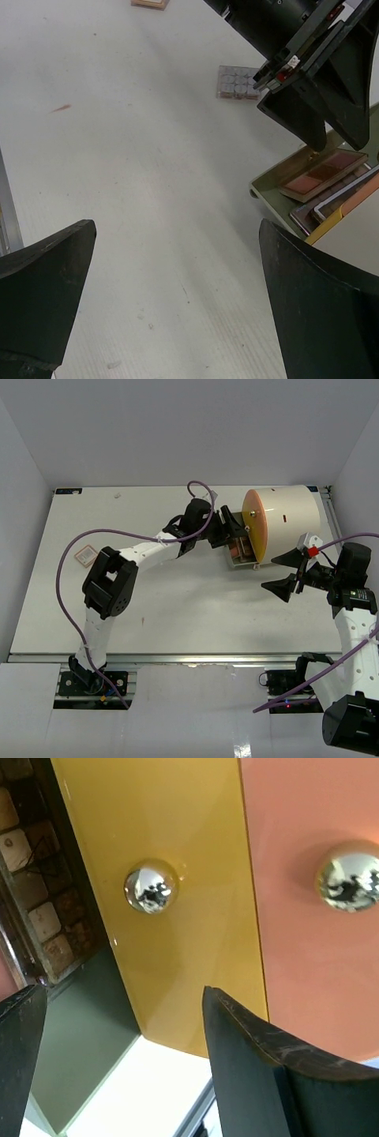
the brown eyeshadow palette seen at (27,850) depth (from camera) = 19.1 centimetres.
the point at (179,856) vs the point at (308,1070) depth delta = 8.2 centimetres.
estimated depth of the pulled-out green drawer seen at (76,1035) = 21.6 centimetres.
real distance the brown eyeshadow palette seen at (27,850) to the point at (179,856) = 9.1 centimetres.
